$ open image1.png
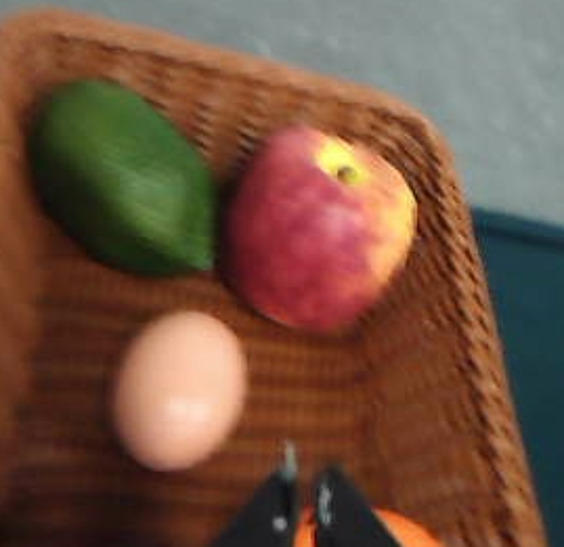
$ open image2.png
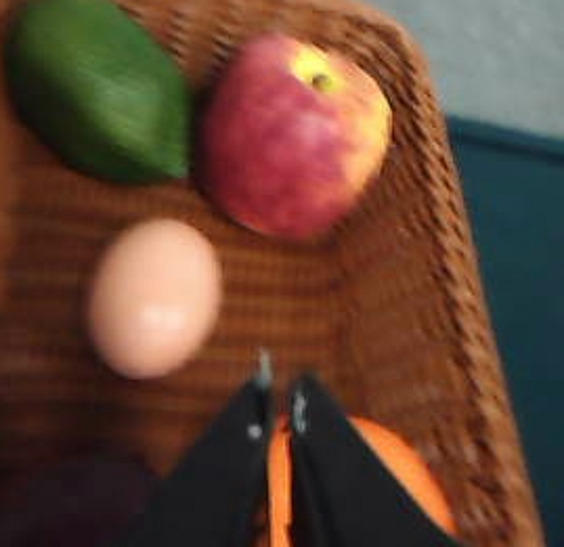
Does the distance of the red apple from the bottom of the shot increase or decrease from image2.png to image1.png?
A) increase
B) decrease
B) decrease
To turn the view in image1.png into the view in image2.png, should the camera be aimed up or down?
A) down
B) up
A) down
